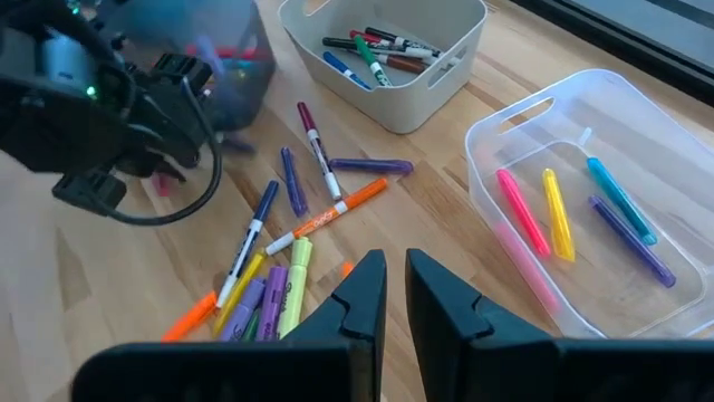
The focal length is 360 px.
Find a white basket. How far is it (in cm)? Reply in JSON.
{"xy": [442, 22], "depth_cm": 40.1}
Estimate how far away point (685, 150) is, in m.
0.330
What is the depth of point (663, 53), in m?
0.356
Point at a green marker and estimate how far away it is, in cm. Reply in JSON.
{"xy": [365, 51], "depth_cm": 42.4}
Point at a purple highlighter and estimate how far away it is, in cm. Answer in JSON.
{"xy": [663, 274], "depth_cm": 28.5}
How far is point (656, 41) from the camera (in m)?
0.361
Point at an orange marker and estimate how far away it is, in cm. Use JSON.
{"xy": [373, 189], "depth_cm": 36.1}
